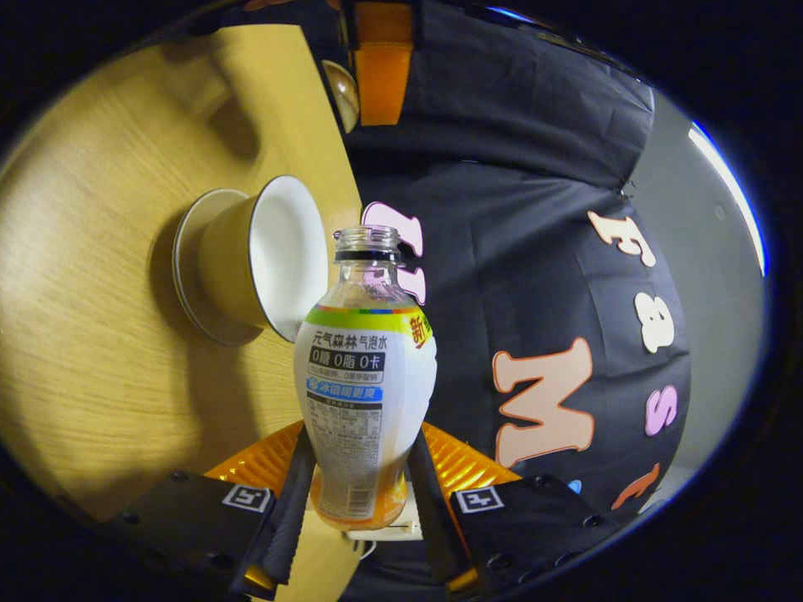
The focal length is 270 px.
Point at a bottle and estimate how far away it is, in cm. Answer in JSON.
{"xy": [365, 377], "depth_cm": 8.9}
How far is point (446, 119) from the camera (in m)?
0.693
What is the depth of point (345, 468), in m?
0.102
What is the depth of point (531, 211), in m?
0.869
